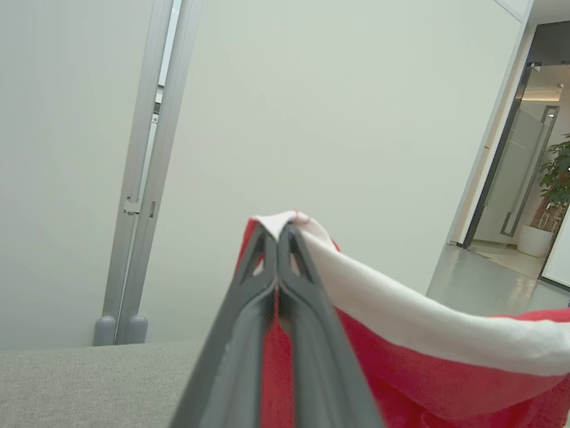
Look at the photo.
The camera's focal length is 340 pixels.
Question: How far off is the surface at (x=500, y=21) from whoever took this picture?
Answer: ~103.0 cm

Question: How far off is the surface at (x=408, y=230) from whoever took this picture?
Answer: ~107.2 cm

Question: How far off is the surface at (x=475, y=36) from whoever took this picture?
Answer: ~99.4 cm

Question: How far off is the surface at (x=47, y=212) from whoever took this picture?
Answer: ~59.2 cm

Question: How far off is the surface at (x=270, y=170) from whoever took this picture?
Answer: ~78.7 cm

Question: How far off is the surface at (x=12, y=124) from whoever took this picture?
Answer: ~53.1 cm

